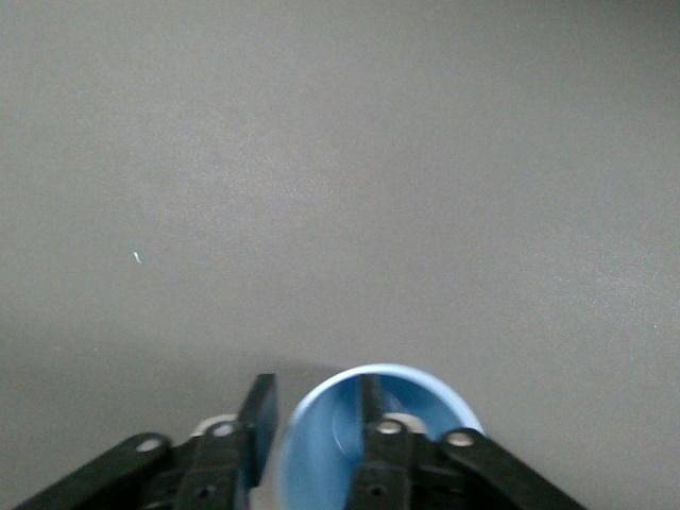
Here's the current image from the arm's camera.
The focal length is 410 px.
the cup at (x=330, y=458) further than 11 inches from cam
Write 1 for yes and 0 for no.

0

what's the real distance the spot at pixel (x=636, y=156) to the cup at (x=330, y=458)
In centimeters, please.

I get 27.0 centimeters.

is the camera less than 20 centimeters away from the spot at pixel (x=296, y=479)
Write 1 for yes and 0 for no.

1

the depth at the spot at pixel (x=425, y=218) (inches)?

Its depth is about 10.7 inches.

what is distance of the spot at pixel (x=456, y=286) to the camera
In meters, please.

It's about 0.265 meters away.

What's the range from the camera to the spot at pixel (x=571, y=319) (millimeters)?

259 millimeters.

